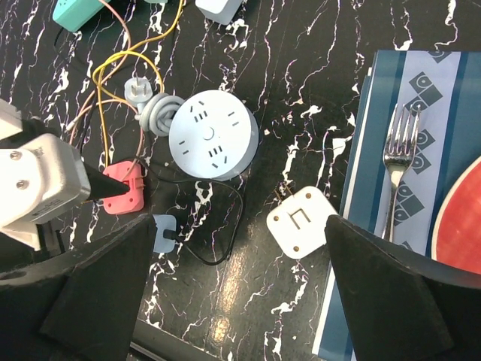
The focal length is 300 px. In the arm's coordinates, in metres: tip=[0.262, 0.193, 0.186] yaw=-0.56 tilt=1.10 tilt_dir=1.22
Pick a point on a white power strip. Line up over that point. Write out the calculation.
White power strip: at (296, 223)
Going straight down, the gripper lands at: (301, 229)
Gap right in the picture ≈ -0.005 m
Gap up in the picture ≈ 0.006 m
Picture right, in the arm's axes = (cos(yaw), sin(yaw)) = (cos(-0.56), sin(-0.56)) = (0.847, -0.531)
Picture up, in the arm's axes = (-sin(yaw), cos(yaw)) = (0.531, 0.847)
Move = gap right × picture right + gap up × picture up = -0.005 × (0.847, -0.531) + 0.006 × (0.531, 0.847) = (-0.001, 0.008) m
Target = tip + move = (0.262, 0.193) + (-0.001, 0.008) = (0.261, 0.201) m
Length of the move = √((-0.001)² + 0.008²) = 0.008 m
Lined up before moving (within 0.02 m)? 0.008 < 0.02, so yes
